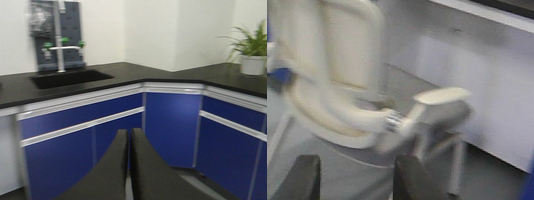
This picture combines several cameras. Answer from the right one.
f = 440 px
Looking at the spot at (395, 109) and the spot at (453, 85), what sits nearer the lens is the spot at (395, 109).
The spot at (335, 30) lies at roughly 37 in from the camera.
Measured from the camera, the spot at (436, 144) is 51 in away.
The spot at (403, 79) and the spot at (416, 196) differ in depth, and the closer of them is the spot at (416, 196).
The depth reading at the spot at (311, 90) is 45 in.
